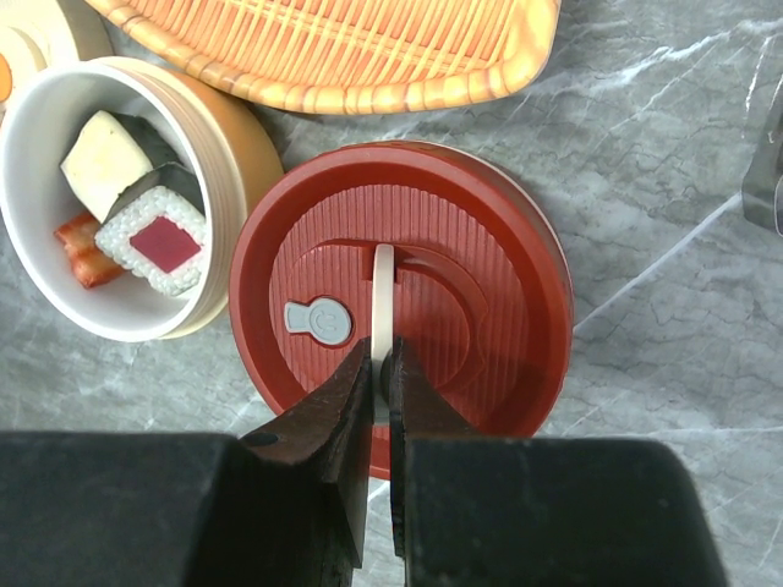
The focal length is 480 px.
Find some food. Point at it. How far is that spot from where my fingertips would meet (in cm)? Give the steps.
Where the fingertips would meet: at (383, 350), depth ≈ 14.9 cm
Food: at (93, 268), depth ≈ 21.5 cm
Forward = object depth - fingertip depth = 21.5 - 14.9 = 6.6 cm
Right of the fingertips ≈ -13.3 cm
Down from the fingertips ≈ -2.9 cm
Total distance = sqrt(forward^2 + right^2 + down^2) = sqrt(6.6^2 + (-13.3)^2 + (-2.9)^2) = 15.1 cm
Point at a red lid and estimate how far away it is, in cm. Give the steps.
Position in the image: (482, 290)
Opposite edges: (233, 266), (571, 299)
Apparent size = sqrt((571 - 233)^2 + (299 - 266)^2) = 340 px
True size ≈ 10.9 cm
Distance = focal length * true size / apparent size = 480 * 10.9 / 340 = 15.4 cm
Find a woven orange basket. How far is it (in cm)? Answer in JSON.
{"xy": [302, 55], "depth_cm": 18.8}
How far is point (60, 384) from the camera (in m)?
0.31
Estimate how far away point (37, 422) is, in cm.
33.1
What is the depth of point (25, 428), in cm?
33.8
